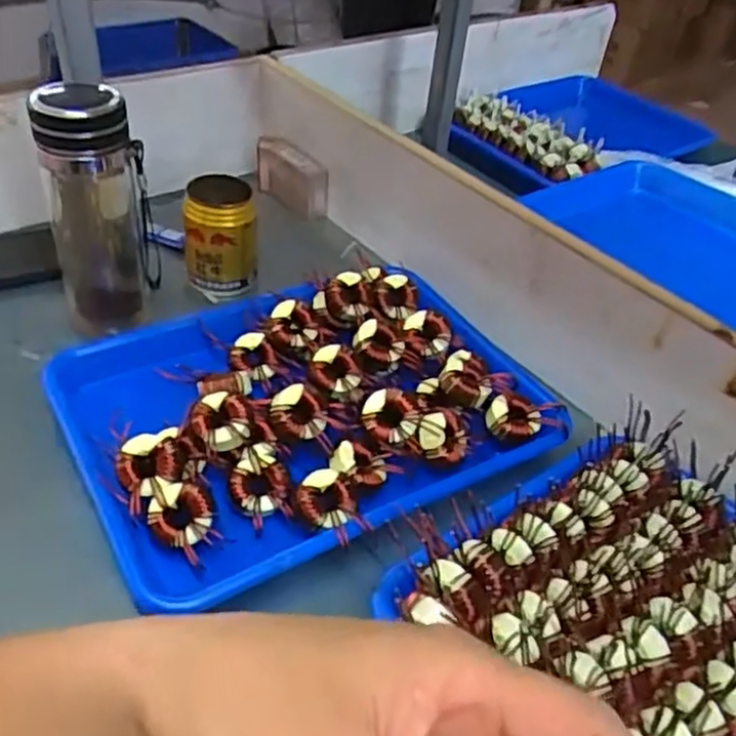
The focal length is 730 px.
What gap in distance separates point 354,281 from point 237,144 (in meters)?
0.30

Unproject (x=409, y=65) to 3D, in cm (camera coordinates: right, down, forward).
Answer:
(5.3, -38.3, 92.8)

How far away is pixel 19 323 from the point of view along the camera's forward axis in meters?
0.63

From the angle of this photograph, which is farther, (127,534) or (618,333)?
(618,333)

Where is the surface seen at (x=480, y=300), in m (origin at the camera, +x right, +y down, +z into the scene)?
(0.100, -0.060, 0.653)

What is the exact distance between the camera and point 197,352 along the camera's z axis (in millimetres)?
605

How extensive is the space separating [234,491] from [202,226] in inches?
10.65

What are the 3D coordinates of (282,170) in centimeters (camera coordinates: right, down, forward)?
(-9.5, -22.0, 81.7)

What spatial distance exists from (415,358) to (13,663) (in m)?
0.39

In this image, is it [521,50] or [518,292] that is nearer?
[518,292]

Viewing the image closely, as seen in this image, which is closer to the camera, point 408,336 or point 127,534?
point 127,534

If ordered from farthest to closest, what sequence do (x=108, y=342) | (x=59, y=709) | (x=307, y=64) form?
(x=307, y=64)
(x=108, y=342)
(x=59, y=709)

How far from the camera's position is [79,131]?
19.96 inches

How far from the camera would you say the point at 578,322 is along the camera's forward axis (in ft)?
1.91

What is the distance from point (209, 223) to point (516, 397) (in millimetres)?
301

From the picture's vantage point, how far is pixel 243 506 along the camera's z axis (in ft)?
1.56

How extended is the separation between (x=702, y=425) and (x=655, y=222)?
1.178 ft

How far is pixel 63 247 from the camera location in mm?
721

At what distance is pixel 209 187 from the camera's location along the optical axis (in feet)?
2.13

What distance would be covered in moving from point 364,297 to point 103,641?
1.358 feet

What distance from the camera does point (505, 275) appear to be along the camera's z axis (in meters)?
0.62

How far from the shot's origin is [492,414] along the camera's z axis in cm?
54.2

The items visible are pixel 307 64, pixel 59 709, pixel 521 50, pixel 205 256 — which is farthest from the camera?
pixel 521 50
